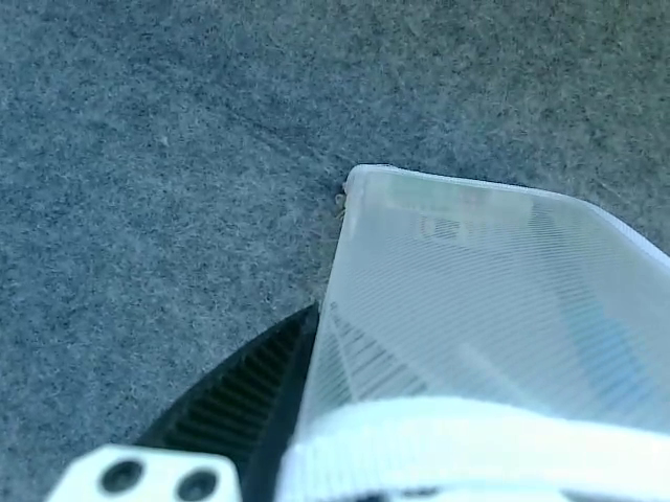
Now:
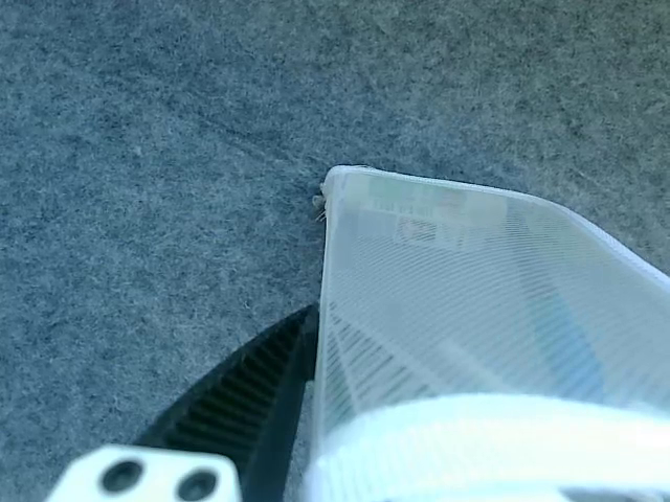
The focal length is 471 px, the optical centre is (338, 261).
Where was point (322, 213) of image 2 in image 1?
[343, 211]
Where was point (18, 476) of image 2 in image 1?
[31, 460]
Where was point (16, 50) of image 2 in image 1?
[45, 33]
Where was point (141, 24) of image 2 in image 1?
[173, 13]
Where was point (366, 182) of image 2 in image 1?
[388, 180]
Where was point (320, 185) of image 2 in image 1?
[343, 183]
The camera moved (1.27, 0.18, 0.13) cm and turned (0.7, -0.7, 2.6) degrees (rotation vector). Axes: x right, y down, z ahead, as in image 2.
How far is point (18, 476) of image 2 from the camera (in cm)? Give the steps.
In image 1: (31, 460)
Lens distortion: small
Corrected for the turn = (31, 460) rotated by (-0.7, 0.7, -2.6) degrees = (47, 479)
Disparity in x = 47 - 18 = 29 px
Pixels from centre = 47 - 338 = -291 px
Depth = (focal length * move right - pixels from centre * move ahead) / disparity = (471 * 1.27 - (-291) * 0.13) / 29 = (598.17 - (-37.83)) / 29 = 636 / 29 = 21.9 cm
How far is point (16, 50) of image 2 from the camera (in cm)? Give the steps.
In image 1: (45, 33)
Lens distortion: small
Corrected for the turn = (45, 33) rotated by (-0.7, 0.7, -2.6) degrees = (45, 55)
Disparity in x = 45 - 16 = 29 px
Pixels from centre = 45 - 338 = -293 px
Depth = (focal length * move right - pixels from centre * move ahead) / disparity = (471 * 1.27 - (-293) * 0.13) / 29 = (598.17 - (-38.09)) / 29 = 636.26 / 29 = 21.9 cm
